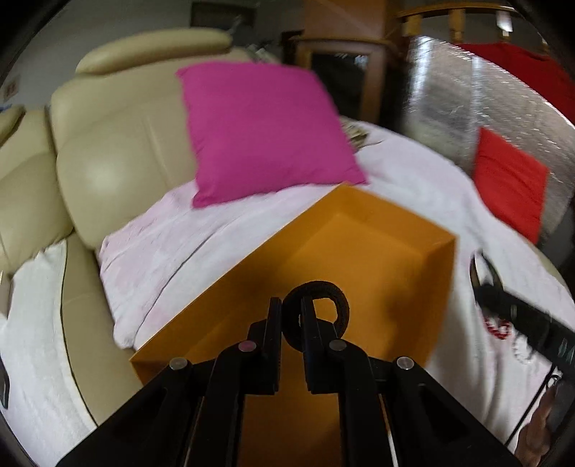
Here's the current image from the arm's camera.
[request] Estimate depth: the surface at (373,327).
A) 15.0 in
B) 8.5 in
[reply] B)
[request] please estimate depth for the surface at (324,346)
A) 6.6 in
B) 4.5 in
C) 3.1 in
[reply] C)
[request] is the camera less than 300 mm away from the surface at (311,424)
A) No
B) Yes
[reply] B)
